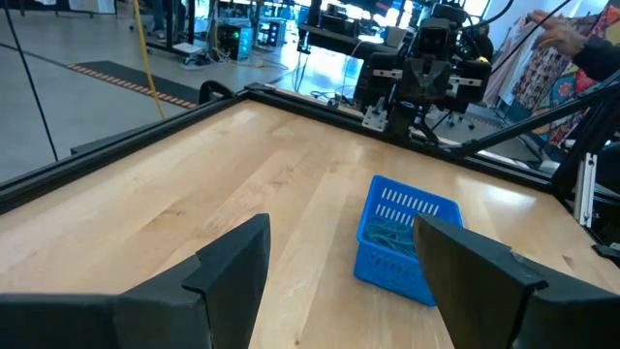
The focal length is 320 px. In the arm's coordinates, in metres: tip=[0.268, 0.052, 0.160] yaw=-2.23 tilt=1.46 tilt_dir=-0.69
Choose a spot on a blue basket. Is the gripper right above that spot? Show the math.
Blue basket: at (386, 268)
Spot straight below the gripper: below the picture
Gap right in the picture ≈ 0.091 m
Gap up in the picture ≈ 0.140 m
Picture right, in the arm's axes = (cos(yaw), sin(yaw)) = (cos(-2.23), sin(-2.23)) = (-0.612, -0.790)
Picture up, in the arm's axes = (-sin(yaw), cos(yaw)) = (0.790, -0.612)
Move = gap right × picture right + gap up × picture up = 0.091 × (-0.612, -0.790) + 0.140 × (0.790, -0.612) = (0.055, -0.158) m
Target = tip + move = (0.268, 0.052) + (0.055, -0.158) = (0.323, -0.106) m
Distance to move = √(0.055² + (-0.158)²) = 0.167 m
Lined up (within 0.02 m)? 0.167 ≥ 0.02, so no
